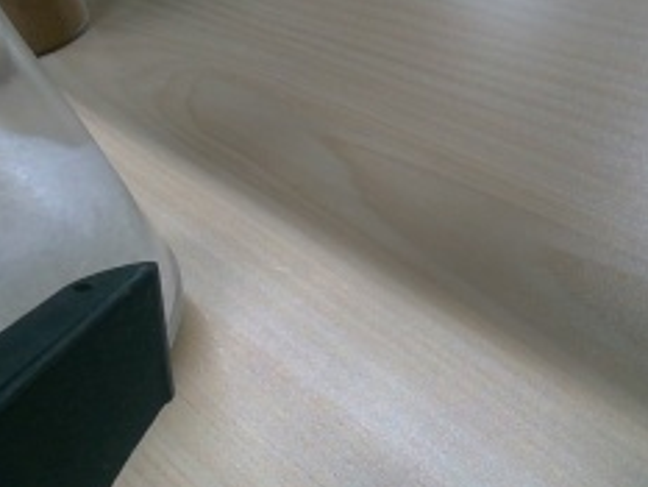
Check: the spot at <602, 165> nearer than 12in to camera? yes
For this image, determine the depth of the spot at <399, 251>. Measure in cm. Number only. 18.9
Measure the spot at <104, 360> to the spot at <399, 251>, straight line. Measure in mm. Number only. 122
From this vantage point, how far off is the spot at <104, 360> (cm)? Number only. 8.0
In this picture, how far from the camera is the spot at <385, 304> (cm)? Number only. 17.6
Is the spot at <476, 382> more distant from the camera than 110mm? yes
